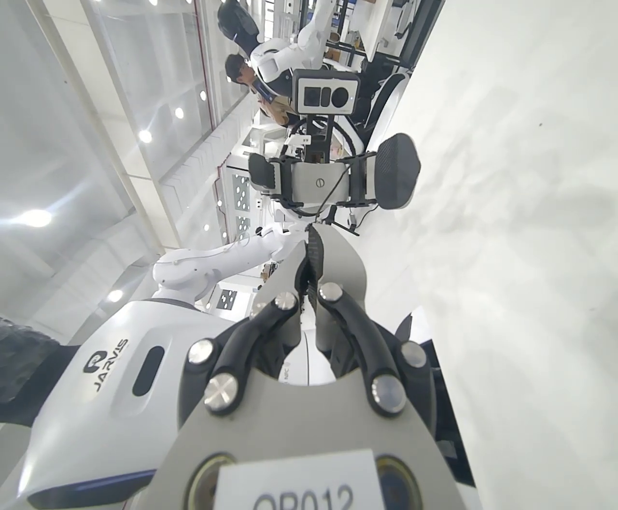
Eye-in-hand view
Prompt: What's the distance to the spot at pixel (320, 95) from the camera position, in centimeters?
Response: 22.2

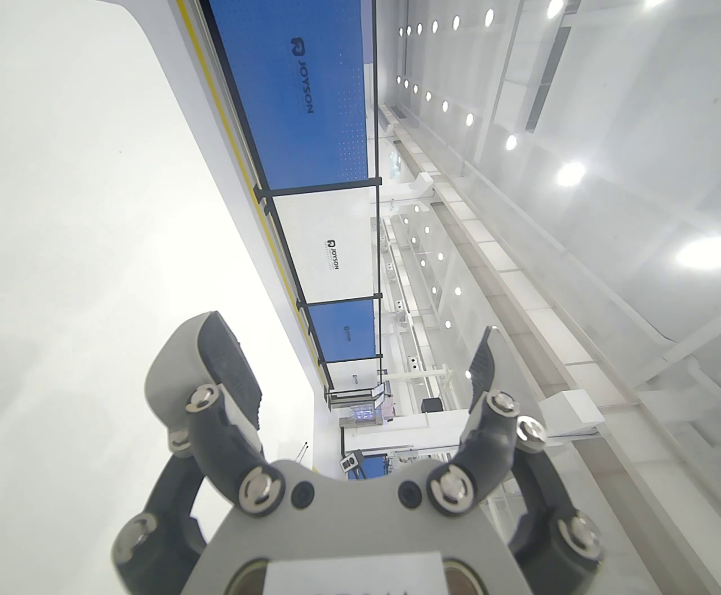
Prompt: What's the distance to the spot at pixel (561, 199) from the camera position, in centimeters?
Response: 302.3

